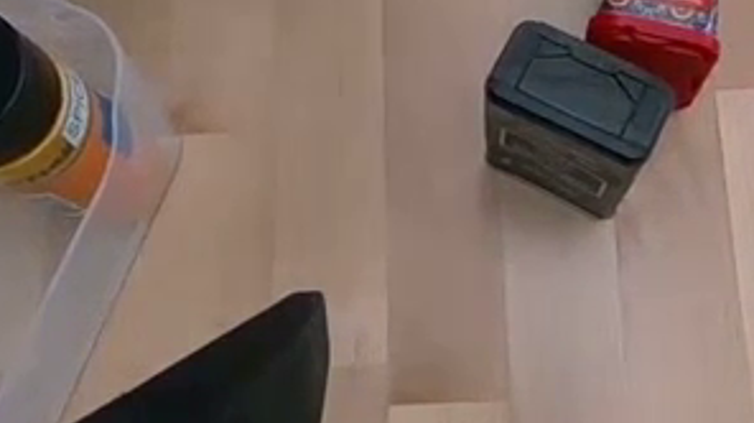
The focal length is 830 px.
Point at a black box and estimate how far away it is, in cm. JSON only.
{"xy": [579, 108], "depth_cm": 26.7}
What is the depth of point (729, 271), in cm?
33.3
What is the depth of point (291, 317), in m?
0.095
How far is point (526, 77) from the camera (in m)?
0.270
